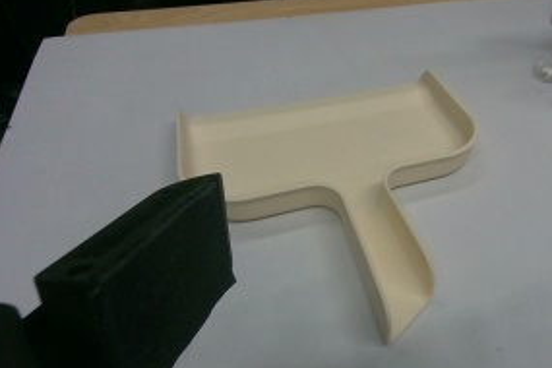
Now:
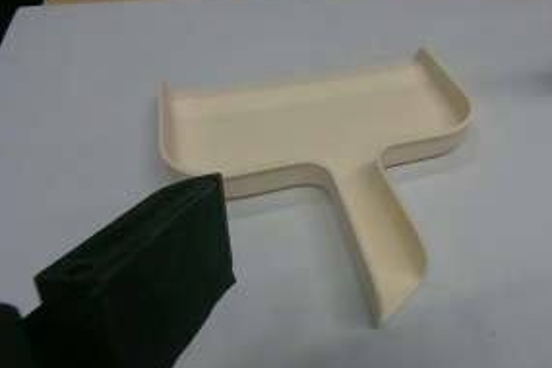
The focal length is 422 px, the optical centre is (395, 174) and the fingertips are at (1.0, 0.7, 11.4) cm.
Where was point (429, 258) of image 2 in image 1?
[435, 276]
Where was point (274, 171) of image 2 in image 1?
[286, 194]
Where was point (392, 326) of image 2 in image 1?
[401, 343]
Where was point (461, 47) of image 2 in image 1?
[465, 68]
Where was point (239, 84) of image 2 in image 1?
[252, 109]
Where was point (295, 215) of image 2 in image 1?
[306, 236]
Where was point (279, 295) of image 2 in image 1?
[292, 313]
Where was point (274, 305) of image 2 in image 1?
[286, 322]
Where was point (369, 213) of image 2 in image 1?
[377, 233]
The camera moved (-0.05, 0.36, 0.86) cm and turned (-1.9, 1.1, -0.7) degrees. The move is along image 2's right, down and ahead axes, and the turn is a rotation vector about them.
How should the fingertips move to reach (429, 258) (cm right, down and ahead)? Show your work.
Match in image 1: (435, 276)
Lens distortion: small
Without the rotation = (435, 276) rotated by (1.9, -1.1, 0.7) degrees = (425, 262)
Disparity in x = 425 - 429 = -4 px, too small to triangulate
Depth ≈ 17.8 cm
Right of the camera = (x - centre x) * depth / focal length = (429 - 395) * 17.8 / 422 = 1.4 cm
Down from the camera = (y - centre y) * depth / focal length = (258 - 174) * 17.8 / 422 = 3.5 cm
From the fingertips = (right, down, depth) - fingertips = (1.4, 3.5, 17.8) - (1.0, 0.7, 11.4) = (0.4, 2.8, 6.4) cm
Between the fingers? no
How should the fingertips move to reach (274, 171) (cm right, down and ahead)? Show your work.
Match in image 1: (286, 194)
Lens distortion: small
Without the rotation = (286, 194) rotated by (1.9, -1.1, 0.7) degrees = (277, 179)
Disparity in y = 179 - 171 = 8 px, too small to triangulate
Depth ≈ 20.5 cm
Right of the camera = (x - centre x) * depth / focal length = (274 - 395) * 20.5 / 422 = -5.9 cm
Down from the camera = (y - centre y) * depth / focal length = (171 - 174) * 20.5 / 422 = -0.1 cm
From the fingertips = (right, down, depth) - fingertips = (-5.9, -0.1, 20.5) - (1.0, 0.7, 11.4) = (-6.9, -0.8, 9.1) cm
Between the fingers? no
